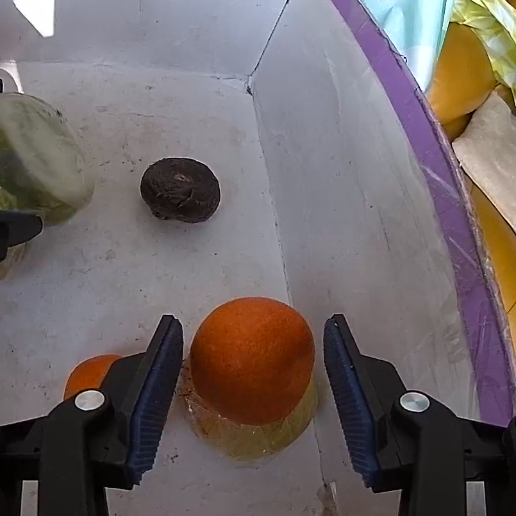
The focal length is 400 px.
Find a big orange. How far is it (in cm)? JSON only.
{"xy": [253, 352], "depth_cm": 9.7}
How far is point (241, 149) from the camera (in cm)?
24.3
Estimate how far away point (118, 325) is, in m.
0.171
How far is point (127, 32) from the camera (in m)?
0.222
